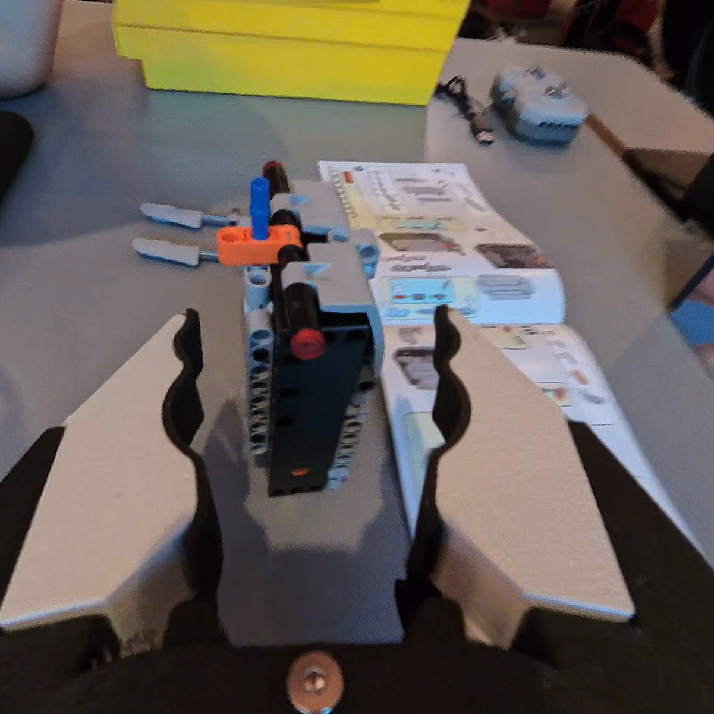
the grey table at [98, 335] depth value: 236 millimeters
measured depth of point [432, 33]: 416 millimeters
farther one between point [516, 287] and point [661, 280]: point [661, 280]
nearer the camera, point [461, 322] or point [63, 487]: point [63, 487]
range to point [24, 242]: 266 millimeters
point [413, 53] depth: 428 millimeters
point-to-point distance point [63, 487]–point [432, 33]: 469 millimeters
